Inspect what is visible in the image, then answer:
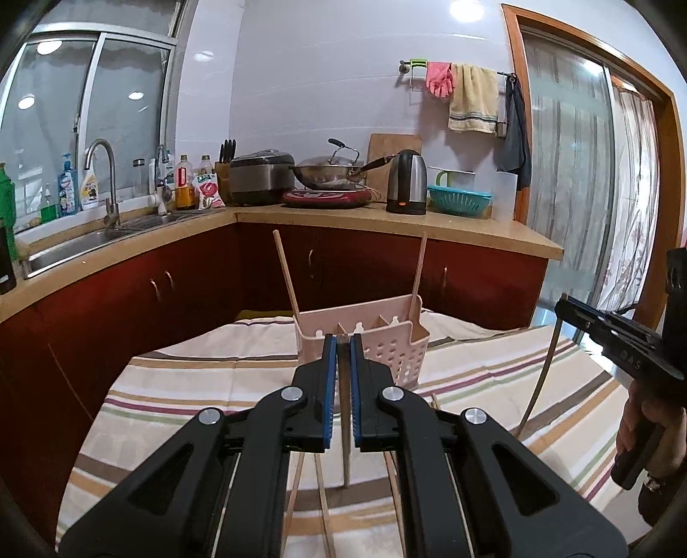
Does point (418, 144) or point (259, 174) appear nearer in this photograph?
point (259, 174)

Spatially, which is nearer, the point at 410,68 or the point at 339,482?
the point at 339,482

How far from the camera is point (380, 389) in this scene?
8.2 centimetres

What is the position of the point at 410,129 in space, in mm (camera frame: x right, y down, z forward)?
(326, -725, 1128)

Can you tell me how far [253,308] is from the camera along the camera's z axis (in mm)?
1071

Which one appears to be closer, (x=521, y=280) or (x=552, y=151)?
(x=521, y=280)

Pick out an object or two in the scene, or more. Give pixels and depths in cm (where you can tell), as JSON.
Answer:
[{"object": "single chopstick", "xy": [346, 447]}, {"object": "striped tablecloth", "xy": [193, 386], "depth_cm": 36.4}, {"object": "pink utensil caddy", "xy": [387, 348], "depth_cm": 32.1}]

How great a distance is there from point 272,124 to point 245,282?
0.98m

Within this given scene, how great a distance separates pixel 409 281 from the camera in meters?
0.79

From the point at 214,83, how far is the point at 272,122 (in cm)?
51.4

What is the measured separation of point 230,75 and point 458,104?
4.759 ft

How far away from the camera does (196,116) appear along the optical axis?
3.814ft

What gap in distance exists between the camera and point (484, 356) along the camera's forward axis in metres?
0.46

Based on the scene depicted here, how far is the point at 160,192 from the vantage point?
0.98 m

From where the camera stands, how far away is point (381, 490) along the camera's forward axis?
23.0 centimetres

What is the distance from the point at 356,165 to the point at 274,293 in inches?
23.11

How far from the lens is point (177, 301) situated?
2.324 feet

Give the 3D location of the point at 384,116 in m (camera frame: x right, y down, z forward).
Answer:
(0.204, -0.806, 1.145)
